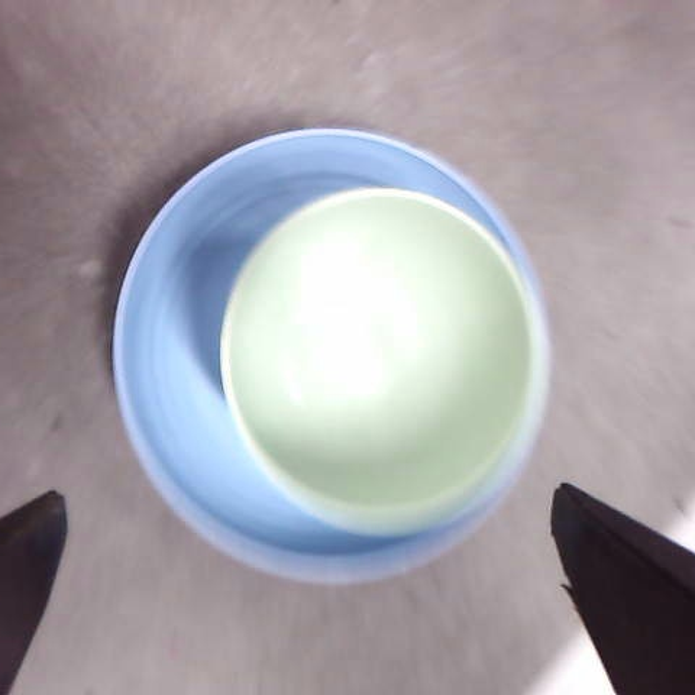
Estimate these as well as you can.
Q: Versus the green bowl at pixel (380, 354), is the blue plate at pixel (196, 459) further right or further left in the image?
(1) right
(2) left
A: (2) left
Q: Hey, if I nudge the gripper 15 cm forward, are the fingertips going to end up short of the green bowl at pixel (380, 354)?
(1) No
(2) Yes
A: (2) Yes
